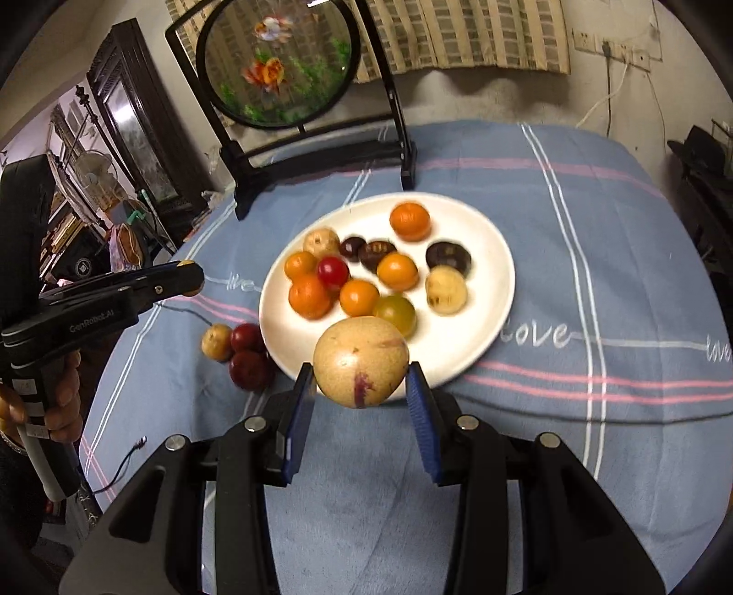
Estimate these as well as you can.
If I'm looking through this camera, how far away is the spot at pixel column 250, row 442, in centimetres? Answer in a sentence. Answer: Measured from the camera, the spot at pixel column 250, row 442 is 6.8 centimetres away.
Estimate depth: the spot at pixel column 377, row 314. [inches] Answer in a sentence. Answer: From the viewpoint of this photo, the spot at pixel column 377, row 314 is 9.1 inches away.
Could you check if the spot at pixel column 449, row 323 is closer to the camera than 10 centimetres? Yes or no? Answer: No.
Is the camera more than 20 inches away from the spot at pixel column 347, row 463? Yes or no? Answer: No.
